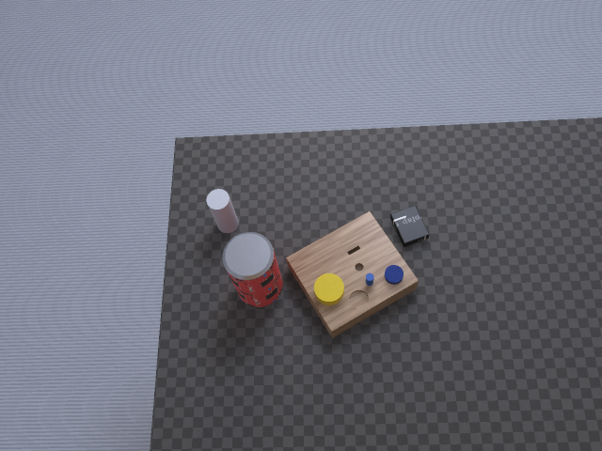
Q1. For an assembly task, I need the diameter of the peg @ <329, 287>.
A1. 0.04 meters

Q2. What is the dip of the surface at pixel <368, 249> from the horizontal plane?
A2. 0 deg

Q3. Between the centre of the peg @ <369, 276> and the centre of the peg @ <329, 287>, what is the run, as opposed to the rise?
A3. 0.06 meters

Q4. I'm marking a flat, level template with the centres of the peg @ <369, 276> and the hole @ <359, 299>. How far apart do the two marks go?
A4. 0.03 meters

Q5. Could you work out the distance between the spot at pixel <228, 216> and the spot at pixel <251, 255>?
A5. 0.12 meters

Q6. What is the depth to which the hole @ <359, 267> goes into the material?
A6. 0.01 meters

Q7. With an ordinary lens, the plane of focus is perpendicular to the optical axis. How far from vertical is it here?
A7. 65 deg

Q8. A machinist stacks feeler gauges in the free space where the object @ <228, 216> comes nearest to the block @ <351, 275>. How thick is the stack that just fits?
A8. 0.10 meters

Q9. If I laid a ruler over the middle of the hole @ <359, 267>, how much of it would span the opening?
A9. 0.01 meters

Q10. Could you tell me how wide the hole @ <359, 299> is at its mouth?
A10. 0.03 meters

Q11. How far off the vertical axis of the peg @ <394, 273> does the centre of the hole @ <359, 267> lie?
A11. 0.05 meters

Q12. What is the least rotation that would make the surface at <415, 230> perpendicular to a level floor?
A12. 90 deg

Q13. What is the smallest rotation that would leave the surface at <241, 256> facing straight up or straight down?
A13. 0 deg

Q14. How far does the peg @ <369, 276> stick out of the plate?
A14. 0.02 meters

